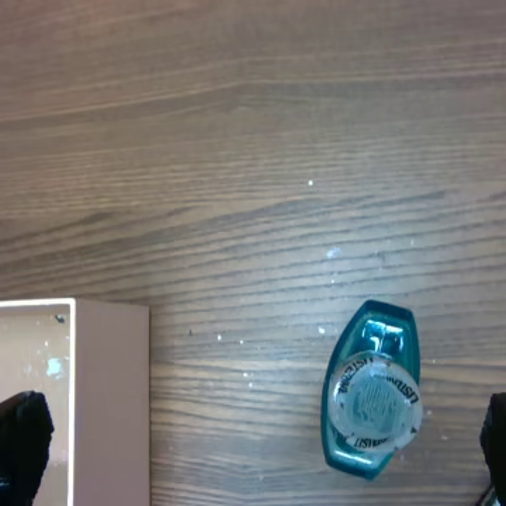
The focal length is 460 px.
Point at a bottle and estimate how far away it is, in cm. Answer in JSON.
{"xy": [371, 406], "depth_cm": 17.5}
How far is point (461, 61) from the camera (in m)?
0.341
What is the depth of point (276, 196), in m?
0.352
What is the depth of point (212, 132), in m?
0.372
